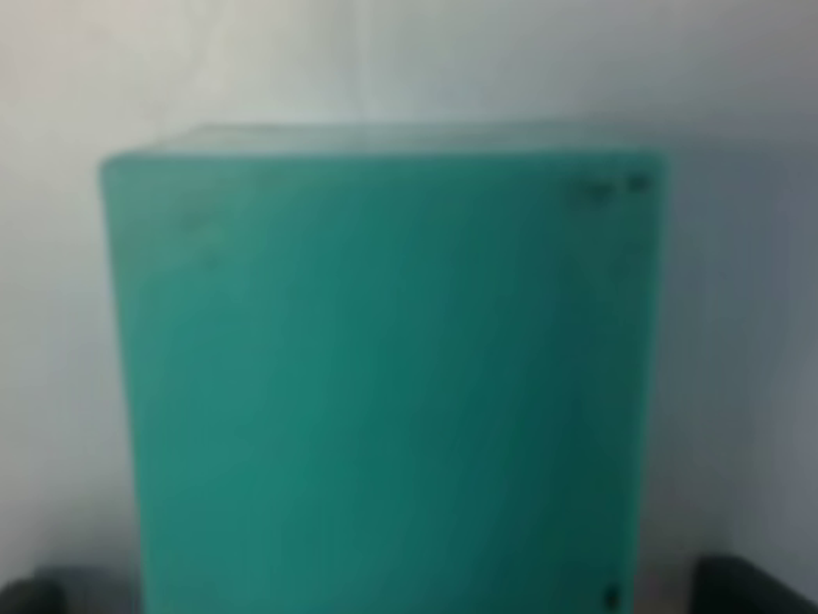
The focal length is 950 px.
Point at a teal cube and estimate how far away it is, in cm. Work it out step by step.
Position in the image: (381, 392)
Edge pixels: (127, 386), (647, 386)
Size in the image = 647 - 127 = 520 px
Real size ≈ 4.5 cm
Depth = focal length · real size / size in the image = 950 · 4.5 / 520 = 8.2 cm
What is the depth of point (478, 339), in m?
0.08
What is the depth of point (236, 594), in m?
0.09
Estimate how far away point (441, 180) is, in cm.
7.6
